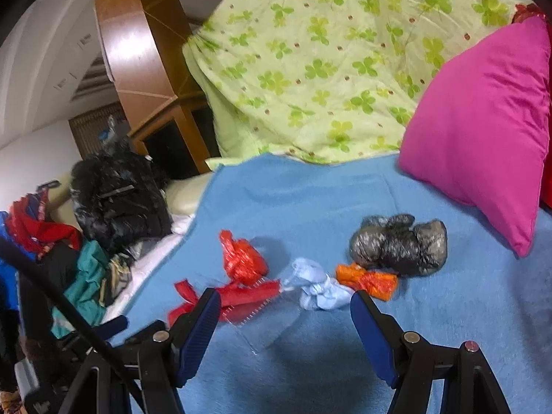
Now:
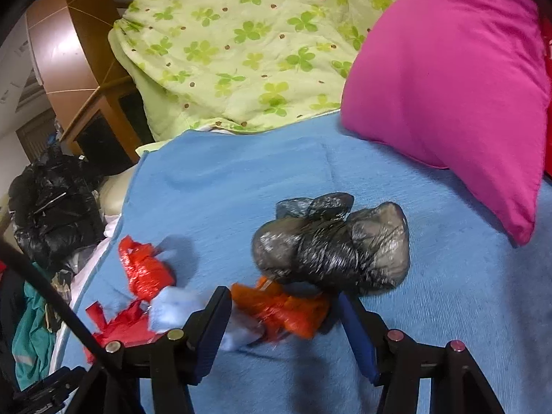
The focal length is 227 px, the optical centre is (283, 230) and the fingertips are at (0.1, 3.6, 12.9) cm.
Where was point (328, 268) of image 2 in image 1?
[402, 254]
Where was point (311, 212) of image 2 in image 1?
[389, 224]
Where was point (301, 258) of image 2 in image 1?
[386, 249]
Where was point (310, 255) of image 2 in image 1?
[391, 247]
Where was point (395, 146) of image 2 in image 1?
[439, 187]
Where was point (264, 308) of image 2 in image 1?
[359, 278]
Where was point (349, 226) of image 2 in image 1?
[415, 231]
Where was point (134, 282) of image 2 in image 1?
[235, 265]
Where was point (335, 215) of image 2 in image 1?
[404, 226]
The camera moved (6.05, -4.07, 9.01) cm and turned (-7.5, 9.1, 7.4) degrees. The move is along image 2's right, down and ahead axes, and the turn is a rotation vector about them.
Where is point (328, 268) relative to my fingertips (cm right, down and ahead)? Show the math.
In image 1: (402, 254)
Lens distortion: significant, but it mostly cancels in the depth
Without the rotation = (402, 254) rotated by (7.5, -9.1, -7.4) degrees = (359, 211)
Disparity in y = 211 - 268 = -57 px
Pixels from centre = 211 - 230 = -19 px
Depth = (focal length · move down - pixels from centre · move ahead) / disparity = (227 · (-4.07) - (-19) · 9.01) / (-57) = (-923.89 - (-171.19)) / (-57) = -752.7 / (-57) = 13.2 cm
Right of the camera = (x - centre x) · depth / focal length = (328 - 283) · 13.2 / 227 = 2.6 cm
Down from the camera = (y - centre y) · depth / focal length = (268 - 230) · 13.2 / 227 = 2.2 cm
From the fingertips = (right, down, depth) - fingertips = (2.6, 2.2, 13.2) - (0.1, 3.6, 12.9) = (2.5, -1.4, 0.3) cm
Is that point where the fingertips would close? maybe
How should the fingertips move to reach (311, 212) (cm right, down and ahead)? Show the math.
In image 1: (389, 224)
Lens distortion: too large to triangulate
Estimated depth ≈ 16.6 cm
Right of the camera = (x - centre x) · depth / focal length = (311 - 283) · 16.6 / 227 = 2.0 cm
Down from the camera = (y - centre y) · depth / focal length = (212 - 230) · 16.6 / 227 = -1.3 cm
From the fingertips = (right, down, depth) - fingertips = (2.0, -1.3, 16.6) - (0.1, 3.6, 12.9) = (1.9, -4.9, 3.7) cm
Is that point where the fingertips would close? no
